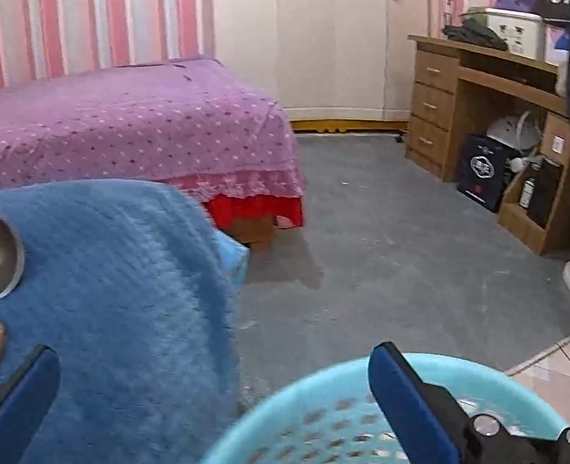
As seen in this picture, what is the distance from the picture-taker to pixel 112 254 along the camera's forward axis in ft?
0.99

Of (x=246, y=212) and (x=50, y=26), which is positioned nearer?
(x=246, y=212)

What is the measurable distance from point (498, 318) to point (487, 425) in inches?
44.53

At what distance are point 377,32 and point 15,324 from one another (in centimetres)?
267.0

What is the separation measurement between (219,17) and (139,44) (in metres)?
0.83

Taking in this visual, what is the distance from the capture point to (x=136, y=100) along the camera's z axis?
3.213ft

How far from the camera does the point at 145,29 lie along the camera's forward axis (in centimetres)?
238.6

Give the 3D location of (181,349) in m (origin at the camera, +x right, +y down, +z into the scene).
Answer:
(-0.075, 0.088, 0.266)

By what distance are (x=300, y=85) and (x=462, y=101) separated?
1.08m

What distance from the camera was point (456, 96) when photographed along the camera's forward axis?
1.68 meters

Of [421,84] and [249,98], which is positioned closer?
[249,98]

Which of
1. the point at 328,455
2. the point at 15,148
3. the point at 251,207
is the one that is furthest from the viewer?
the point at 251,207

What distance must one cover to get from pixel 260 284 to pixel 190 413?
87.7 centimetres

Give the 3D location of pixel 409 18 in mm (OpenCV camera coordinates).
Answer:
(957, -1498, 2310)

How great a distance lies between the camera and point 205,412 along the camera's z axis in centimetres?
24.5

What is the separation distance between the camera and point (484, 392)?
0.708ft

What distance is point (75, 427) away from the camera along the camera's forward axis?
16.5 cm

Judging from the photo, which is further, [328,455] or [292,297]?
[292,297]

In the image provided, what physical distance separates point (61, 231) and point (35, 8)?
2.85 m

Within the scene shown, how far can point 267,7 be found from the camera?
204.0 cm

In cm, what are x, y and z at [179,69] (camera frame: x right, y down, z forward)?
(-50.8, -83.5, 175.4)

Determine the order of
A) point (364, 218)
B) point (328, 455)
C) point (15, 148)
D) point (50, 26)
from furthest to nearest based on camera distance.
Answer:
1. point (50, 26)
2. point (364, 218)
3. point (15, 148)
4. point (328, 455)

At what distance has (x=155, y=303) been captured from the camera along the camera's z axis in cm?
27.9
